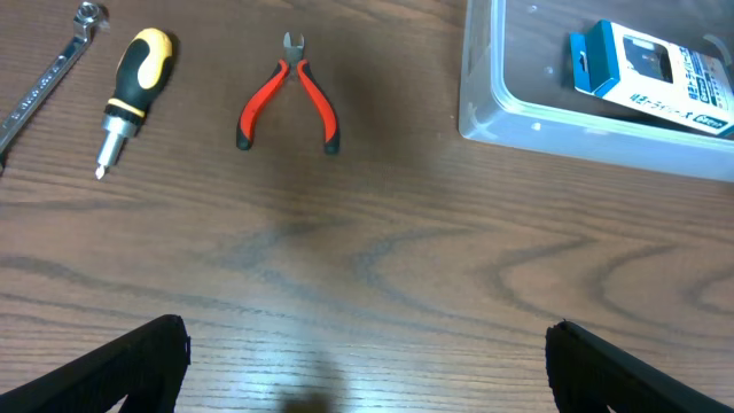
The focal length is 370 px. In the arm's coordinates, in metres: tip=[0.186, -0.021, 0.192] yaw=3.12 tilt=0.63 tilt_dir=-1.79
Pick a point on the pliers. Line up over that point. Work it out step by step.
Pliers: at (294, 62)
Spot straight below the gripper: (331, 289)
Error right in the image ≈ -0.037 m
Error up in the image ≈ 0.188 m
Image right, in the arm's axes = (cos(yaw), sin(yaw)) = (cos(3.12), sin(3.12)) = (-1.000, 0.022)
Image up, in the arm's axes = (-sin(yaw), cos(yaw)) = (-0.022, -1.000)
Move = error right × image right + error up × image up = -0.037 × (-1.000, 0.022) + 0.188 × (-0.022, -1.000) = (0.033, -0.189) m
Goal = tip + move = (0.186, -0.021) + (0.033, -0.189) = (0.219, -0.210) m
Length of the move = √(0.033² + (-0.189)²) = 0.192 m
Lined up already (within 0.02 m)? 0.192 ≥ 0.02, so no
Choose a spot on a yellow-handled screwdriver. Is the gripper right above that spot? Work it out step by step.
Yellow-handled screwdriver: at (146, 63)
Spot straight below the gripper: (331, 289)
Error right in the image ≈ -0.142 m
Error up in the image ≈ 0.164 m
Image right, in the arm's axes = (cos(yaw), sin(yaw)) = (cos(3.12), sin(3.12)) = (-1.000, 0.022)
Image up, in the arm's axes = (-sin(yaw), cos(yaw)) = (-0.022, -1.000)
Move = error right × image right + error up × image up = -0.142 × (-1.000, 0.022) + 0.164 × (-0.022, -1.000) = (0.138, -0.167) m
Goal = tip + move = (0.186, -0.021) + (0.138, -0.167) = (0.324, -0.188) m
Length of the move = √(0.138² + (-0.167)²) = 0.217 m
Lined up (within 0.02 m)? 0.217 ≥ 0.02, so no
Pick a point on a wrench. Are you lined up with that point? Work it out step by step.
Wrench: at (90, 17)
Spot straight below the gripper: (331, 289)
Error right in the image ≈ -0.197 m
Error up in the image ≈ 0.210 m
Image right, in the arm's axes = (cos(yaw), sin(yaw)) = (cos(3.12), sin(3.12)) = (-1.000, 0.022)
Image up, in the arm's axes = (-sin(yaw), cos(yaw)) = (-0.022, -1.000)
Move = error right × image right + error up × image up = -0.197 × (-1.000, 0.022) + 0.210 × (-0.022, -1.000) = (0.192, -0.214) m
Goal = tip + move = (0.186, -0.021) + (0.192, -0.214) = (0.378, -0.235) m
Length of the move = √(0.192² + (-0.214)²) = 0.288 m
Lined up (within 0.02 m)? 0.288 ≥ 0.02, so no
